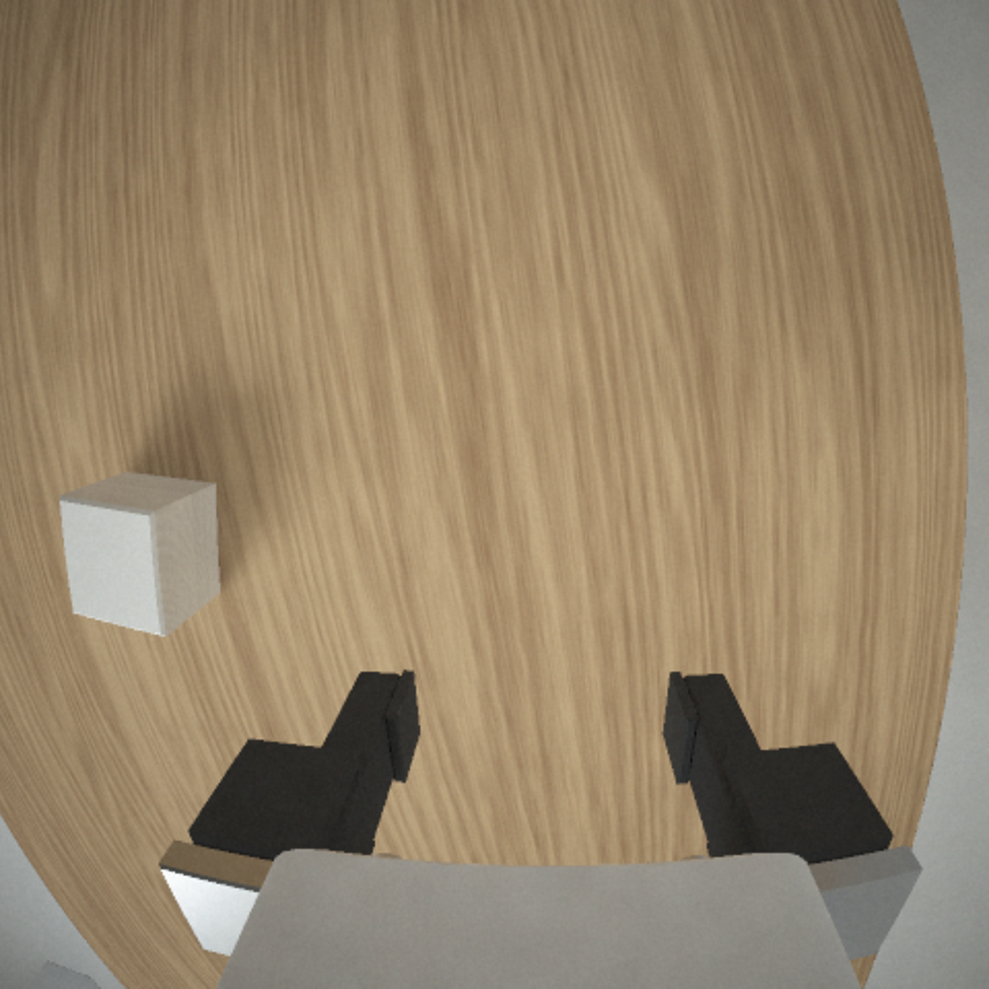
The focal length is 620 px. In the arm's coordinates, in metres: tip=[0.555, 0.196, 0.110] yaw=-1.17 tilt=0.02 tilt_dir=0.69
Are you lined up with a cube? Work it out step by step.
Cube: pixel (141, 551)
Spot straight below the gripper: (544, 575)
Gap right in the picture ~ -0.118 m
Gap up in the picture ~ 0.019 m
Picture right, in the arm's axes = (cos(yaw), sin(yaw)) = (cos(-1.17), sin(-1.17)) = (0.390, -0.921)
Picture up, in the arm's axes = (-sin(yaw), cos(yaw)) = (0.921, 0.390)
Move = gap right * picture right + gap up * picture up = -0.118 * (0.390, -0.921) + 0.019 * (0.921, 0.390) = (-0.029, 0.116) m
New position = tip + move = (0.555, 0.196) + (-0.029, 0.116) = (0.526, 0.312) m
Length of the move = sqrt((-0.029)**2 + 0.116**2) = 0.120 m
Lined up (within 0.02 m)? 0.120 >= 0.02, so no
